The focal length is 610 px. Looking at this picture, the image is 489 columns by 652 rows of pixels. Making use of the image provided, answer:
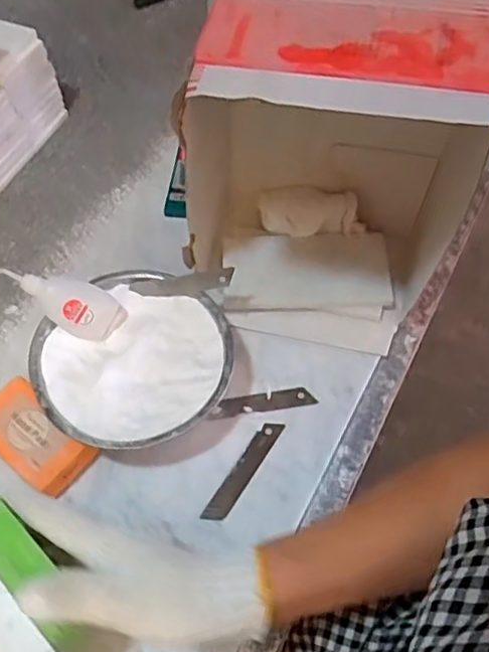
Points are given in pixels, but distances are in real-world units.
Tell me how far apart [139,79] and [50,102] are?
0.476 ft

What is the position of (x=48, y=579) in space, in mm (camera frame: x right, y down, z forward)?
(-113, 146, 334)

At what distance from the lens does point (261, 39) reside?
1.279 ft

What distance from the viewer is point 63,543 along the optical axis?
35.8 cm

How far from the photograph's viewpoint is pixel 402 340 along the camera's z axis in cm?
57.9

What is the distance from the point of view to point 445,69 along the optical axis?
1.227ft

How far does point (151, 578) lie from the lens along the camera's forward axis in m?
0.336

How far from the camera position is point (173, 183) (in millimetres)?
641

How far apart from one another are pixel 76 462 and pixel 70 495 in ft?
0.100

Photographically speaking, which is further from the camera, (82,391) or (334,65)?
(82,391)

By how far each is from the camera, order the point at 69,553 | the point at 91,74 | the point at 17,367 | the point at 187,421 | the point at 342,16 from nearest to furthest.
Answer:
the point at 69,553 < the point at 342,16 < the point at 187,421 < the point at 17,367 < the point at 91,74

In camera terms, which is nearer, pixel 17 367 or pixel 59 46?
pixel 17 367

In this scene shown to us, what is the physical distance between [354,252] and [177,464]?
259 millimetres

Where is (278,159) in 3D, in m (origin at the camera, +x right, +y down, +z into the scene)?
(0.028, -0.152, 0.575)

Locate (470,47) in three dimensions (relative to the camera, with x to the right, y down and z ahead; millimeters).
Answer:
(131, -165, 389)

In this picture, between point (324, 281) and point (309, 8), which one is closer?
point (309, 8)

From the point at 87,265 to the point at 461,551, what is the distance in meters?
0.440

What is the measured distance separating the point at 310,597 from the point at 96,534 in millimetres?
132

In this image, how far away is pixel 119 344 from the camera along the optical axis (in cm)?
51.1

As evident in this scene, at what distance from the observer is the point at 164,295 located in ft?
1.734

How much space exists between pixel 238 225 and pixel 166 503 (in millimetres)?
279

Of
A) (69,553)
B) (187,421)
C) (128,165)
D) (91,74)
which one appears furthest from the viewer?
(91,74)

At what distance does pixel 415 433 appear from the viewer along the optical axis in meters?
1.446
